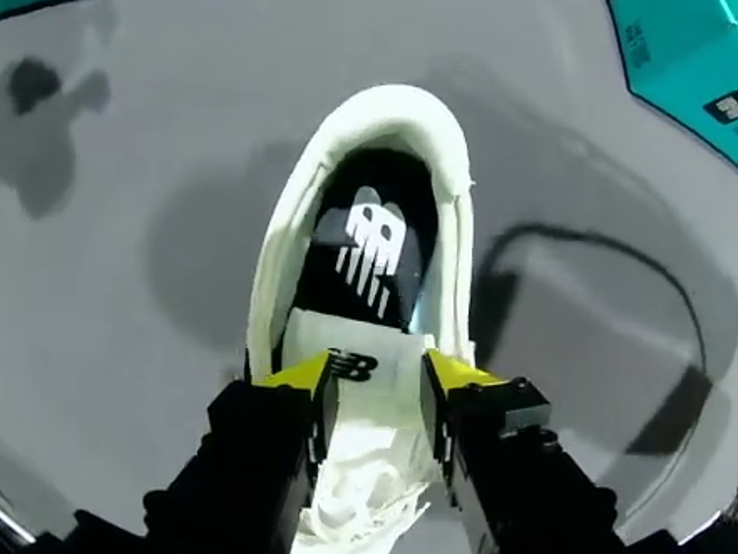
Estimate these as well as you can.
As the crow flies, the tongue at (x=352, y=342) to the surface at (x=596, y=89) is 291 mm.
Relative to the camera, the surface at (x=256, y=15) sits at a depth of 198 mm.
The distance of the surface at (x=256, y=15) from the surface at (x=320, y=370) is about 246 mm.
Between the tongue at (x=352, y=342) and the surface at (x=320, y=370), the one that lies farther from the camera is the tongue at (x=352, y=342).
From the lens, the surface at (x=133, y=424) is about 199 mm away.
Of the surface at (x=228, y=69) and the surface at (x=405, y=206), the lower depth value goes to the surface at (x=405, y=206).
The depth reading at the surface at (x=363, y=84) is 209 mm.
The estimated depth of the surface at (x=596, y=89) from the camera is 230 mm.
